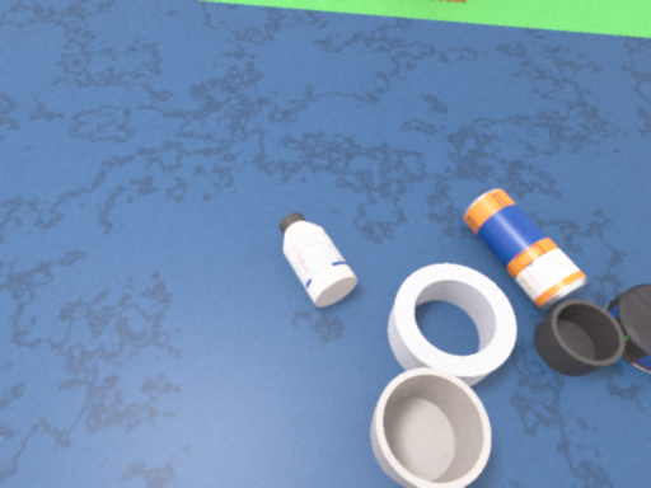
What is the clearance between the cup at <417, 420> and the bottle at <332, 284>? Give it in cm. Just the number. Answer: 10.7
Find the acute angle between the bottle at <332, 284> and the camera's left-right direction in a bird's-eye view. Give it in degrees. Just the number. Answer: 60
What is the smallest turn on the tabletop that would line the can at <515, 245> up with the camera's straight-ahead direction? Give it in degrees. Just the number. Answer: 28
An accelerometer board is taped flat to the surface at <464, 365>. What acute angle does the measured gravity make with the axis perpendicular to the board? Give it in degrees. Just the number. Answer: 0
